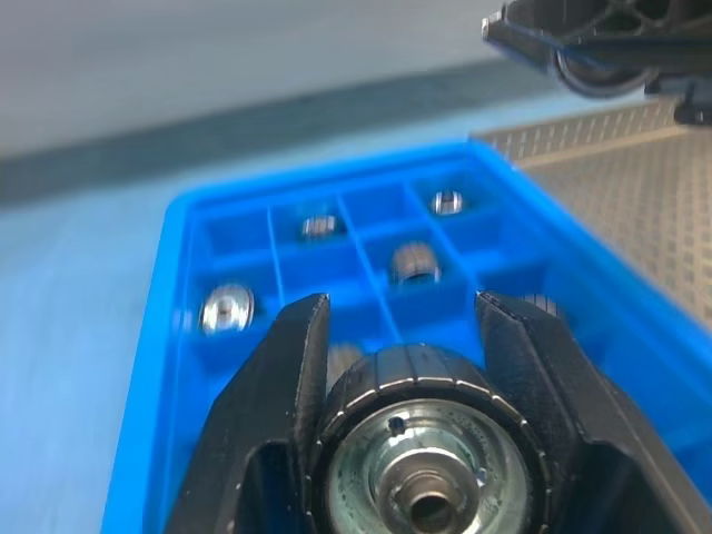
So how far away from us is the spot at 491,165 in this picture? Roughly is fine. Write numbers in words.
three hundred nine millimetres

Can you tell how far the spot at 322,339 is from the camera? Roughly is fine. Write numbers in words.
eighty-one millimetres

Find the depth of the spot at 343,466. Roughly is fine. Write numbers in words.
sixty-five millimetres

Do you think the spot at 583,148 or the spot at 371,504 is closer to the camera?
the spot at 371,504

